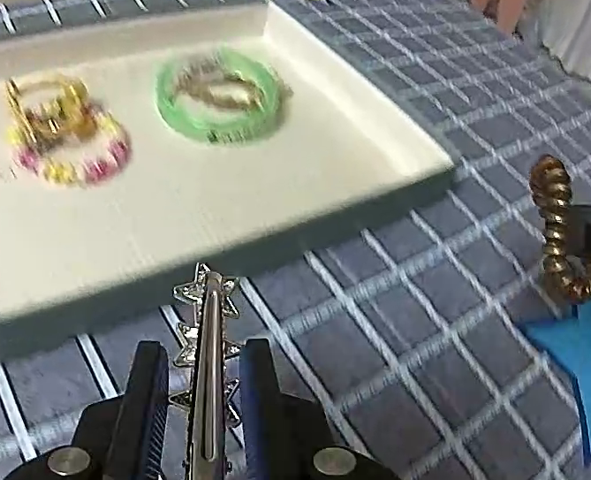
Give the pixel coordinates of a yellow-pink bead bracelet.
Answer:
[70,143]

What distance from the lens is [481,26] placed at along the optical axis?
0.578 metres

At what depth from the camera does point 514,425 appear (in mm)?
236

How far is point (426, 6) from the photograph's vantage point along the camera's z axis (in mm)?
575

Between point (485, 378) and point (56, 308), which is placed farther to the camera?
point (485, 378)

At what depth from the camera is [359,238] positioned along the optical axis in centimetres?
29.3

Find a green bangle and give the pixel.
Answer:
[221, 98]

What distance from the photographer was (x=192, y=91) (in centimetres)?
33.5

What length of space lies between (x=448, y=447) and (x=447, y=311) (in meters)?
0.075

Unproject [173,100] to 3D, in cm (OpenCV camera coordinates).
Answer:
(-7.6, -8.8, 33.0)

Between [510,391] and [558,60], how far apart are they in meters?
2.393

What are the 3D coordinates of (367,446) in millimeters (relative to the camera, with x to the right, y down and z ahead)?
(32, 85, 213)

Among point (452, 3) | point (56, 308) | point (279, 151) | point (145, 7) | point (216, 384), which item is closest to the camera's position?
point (216, 384)

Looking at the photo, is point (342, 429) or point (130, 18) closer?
point (342, 429)

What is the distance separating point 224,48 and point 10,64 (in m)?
0.163

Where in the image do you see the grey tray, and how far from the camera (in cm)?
(140,243), 25.0 cm

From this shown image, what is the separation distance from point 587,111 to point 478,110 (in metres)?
0.164

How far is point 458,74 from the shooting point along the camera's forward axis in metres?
0.466

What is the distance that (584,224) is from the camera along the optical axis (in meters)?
0.193

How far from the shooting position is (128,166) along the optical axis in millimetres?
280

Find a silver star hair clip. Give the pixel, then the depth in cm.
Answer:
[205,382], 12.1 cm
